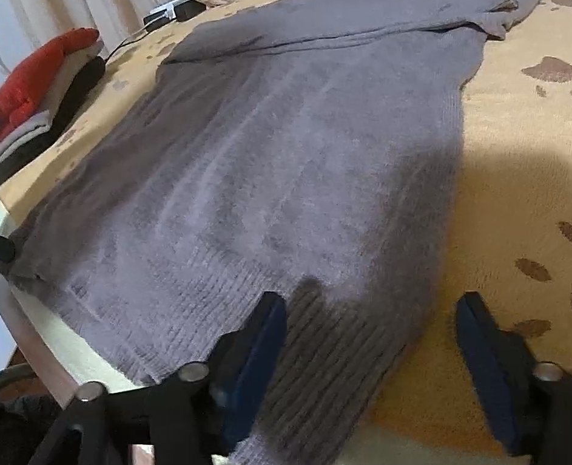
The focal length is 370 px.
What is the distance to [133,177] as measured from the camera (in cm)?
26.5

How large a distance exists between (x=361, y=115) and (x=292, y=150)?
0.046 metres

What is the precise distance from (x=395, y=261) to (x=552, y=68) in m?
0.188

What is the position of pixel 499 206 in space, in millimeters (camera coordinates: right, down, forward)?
(89, -10, 138)

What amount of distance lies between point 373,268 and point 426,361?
0.135 ft

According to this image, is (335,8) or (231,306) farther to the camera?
(335,8)

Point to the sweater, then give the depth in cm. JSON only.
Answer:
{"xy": [292, 151], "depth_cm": 20.9}

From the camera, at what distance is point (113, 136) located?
0.351 metres

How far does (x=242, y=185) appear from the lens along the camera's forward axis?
0.669ft

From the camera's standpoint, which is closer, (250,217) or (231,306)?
(231,306)

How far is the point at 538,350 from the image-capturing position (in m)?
0.097

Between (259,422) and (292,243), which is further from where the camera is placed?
(292,243)

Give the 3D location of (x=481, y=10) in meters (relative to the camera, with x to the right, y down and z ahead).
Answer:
(0.150, -0.180, 0.232)

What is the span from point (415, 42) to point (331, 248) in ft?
0.630

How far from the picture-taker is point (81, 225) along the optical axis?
0.250m

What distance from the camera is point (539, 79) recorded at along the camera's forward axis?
183mm

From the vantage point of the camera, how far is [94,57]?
610 mm

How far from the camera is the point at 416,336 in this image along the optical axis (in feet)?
0.385
